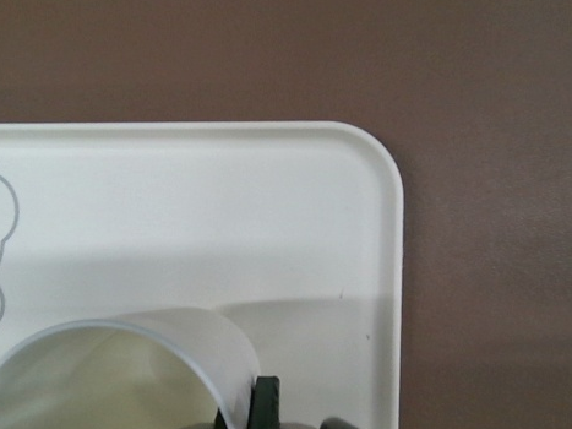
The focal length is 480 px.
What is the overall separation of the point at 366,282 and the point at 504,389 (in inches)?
2.97

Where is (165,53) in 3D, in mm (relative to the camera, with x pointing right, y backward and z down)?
(-59, -233, -79)

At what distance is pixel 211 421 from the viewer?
0.200m

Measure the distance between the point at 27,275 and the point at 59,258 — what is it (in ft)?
0.062

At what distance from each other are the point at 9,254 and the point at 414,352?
0.200 meters

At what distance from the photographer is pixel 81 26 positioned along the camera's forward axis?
0.238m

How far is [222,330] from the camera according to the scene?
0.181 m

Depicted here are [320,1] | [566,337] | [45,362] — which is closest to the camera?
[45,362]

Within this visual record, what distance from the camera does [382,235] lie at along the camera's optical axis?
0.691ft

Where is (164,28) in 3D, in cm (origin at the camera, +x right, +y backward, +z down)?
(-6.0, -23.4, -9.1)

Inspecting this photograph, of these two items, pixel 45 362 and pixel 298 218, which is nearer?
pixel 45 362

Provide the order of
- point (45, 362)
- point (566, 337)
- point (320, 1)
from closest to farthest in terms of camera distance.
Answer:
point (45, 362) < point (566, 337) < point (320, 1)

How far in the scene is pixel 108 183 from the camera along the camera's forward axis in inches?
9.00

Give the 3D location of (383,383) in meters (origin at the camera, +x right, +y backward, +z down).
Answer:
(0.043, -0.206, 0.074)

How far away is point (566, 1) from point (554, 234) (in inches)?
4.15

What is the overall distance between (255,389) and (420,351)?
9.3 centimetres

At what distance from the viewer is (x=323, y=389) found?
210 mm

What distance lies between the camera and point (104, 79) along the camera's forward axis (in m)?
0.235

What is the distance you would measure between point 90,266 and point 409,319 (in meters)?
0.152

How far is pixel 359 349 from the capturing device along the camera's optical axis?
21.0 cm

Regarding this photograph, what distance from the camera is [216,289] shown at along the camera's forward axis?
0.719ft

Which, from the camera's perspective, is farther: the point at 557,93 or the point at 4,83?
the point at 4,83

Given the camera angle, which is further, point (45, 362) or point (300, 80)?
point (300, 80)
